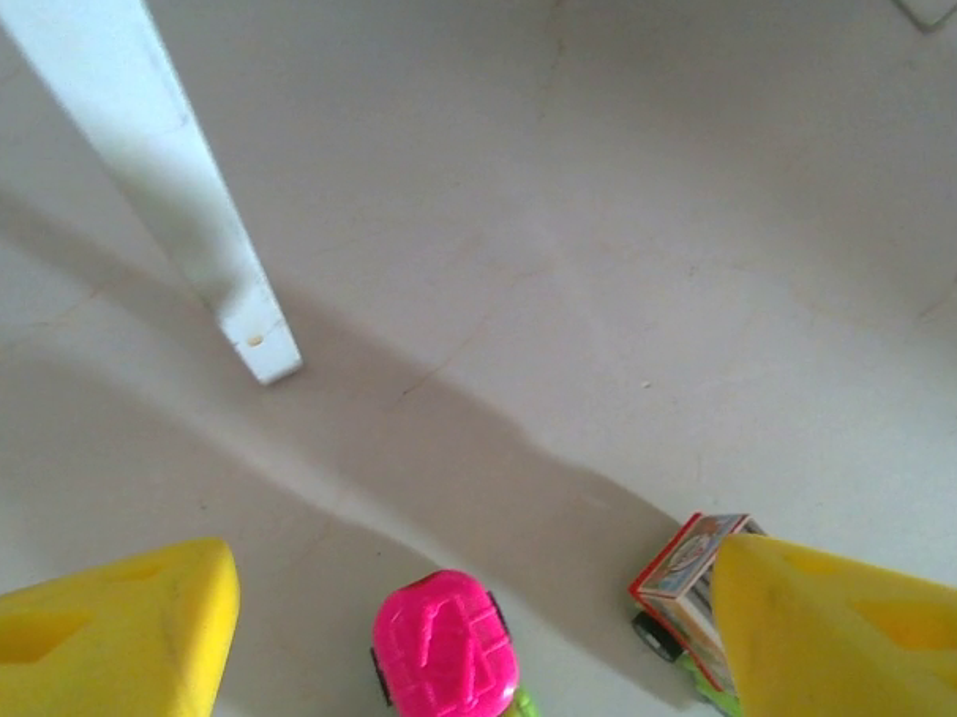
Seen through the front of a slide of this image, which side holds the grey-topped car near (681, 578), right or left?
Answer: Right.
If the image were rotated 90 degrees counterclockwise, would the pink-topped car near (444, 640) be above or below the grey-topped car near (681, 578)?
Answer: Below.
